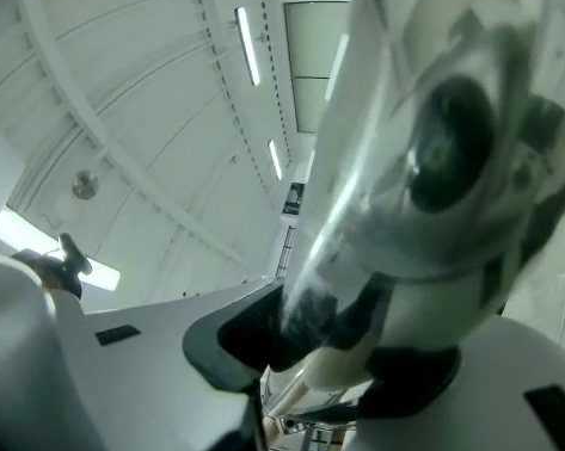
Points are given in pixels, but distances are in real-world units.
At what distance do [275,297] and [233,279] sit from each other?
4.064 meters

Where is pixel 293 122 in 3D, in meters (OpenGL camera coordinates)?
(0.225, 2.952, -4.676)

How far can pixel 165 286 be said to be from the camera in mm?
2240

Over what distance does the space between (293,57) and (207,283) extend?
16.389 feet

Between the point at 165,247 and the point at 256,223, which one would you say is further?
the point at 256,223

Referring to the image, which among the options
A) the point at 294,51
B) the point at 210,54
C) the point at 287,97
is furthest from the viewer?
the point at 287,97

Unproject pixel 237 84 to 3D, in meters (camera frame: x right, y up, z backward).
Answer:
(-0.806, 2.146, -2.323)

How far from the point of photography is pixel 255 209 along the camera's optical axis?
419.2 centimetres

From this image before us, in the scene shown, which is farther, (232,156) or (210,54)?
(232,156)

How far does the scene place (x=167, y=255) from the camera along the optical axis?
2217 millimetres

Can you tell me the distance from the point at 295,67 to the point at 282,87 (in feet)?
1.995

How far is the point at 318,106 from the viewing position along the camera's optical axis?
410.4cm

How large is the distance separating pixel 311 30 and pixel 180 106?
3.214 m

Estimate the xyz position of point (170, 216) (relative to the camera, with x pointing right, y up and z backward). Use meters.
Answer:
(-1.366, 0.073, -2.111)

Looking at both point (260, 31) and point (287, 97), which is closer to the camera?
point (260, 31)

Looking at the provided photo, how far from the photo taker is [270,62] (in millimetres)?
3130

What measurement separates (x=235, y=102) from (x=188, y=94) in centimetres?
97.1

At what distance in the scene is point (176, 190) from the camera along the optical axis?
2.143m

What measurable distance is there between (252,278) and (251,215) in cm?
166.8

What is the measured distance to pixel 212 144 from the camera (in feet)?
8.165

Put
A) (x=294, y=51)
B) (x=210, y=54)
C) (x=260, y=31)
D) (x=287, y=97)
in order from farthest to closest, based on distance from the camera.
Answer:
(x=287, y=97)
(x=294, y=51)
(x=260, y=31)
(x=210, y=54)

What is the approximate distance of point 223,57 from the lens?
6.415 ft

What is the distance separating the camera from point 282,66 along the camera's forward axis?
3.264 m
